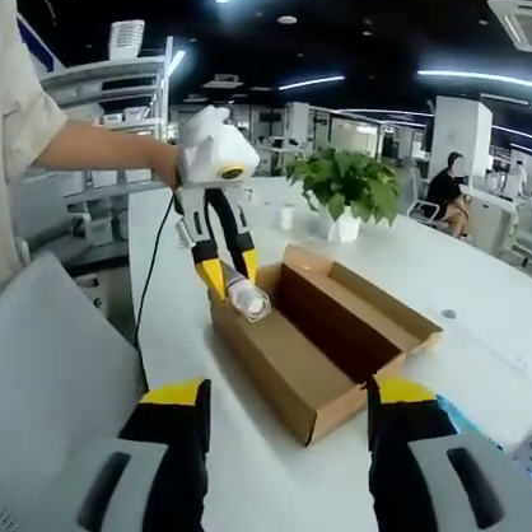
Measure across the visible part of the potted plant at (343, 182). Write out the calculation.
Physical size ≈ 23.5 cm
Edges: (329, 149), (361, 222)
Apparent size = sqrt((361 - 329)^2 + (222 - 149)^2) = 80 px
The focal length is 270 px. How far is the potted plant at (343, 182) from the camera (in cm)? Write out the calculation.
Depth = focal length * physical size / apparent size = 270 * 23.5 / 80 = 79.3 cm
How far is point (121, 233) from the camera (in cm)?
239.5
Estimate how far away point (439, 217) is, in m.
2.554
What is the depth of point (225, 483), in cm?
22.1
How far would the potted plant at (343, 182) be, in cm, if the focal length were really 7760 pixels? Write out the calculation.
Depth = focal length * physical size / apparent size = 7760 * 23.5 / 80 = 2279.5 cm
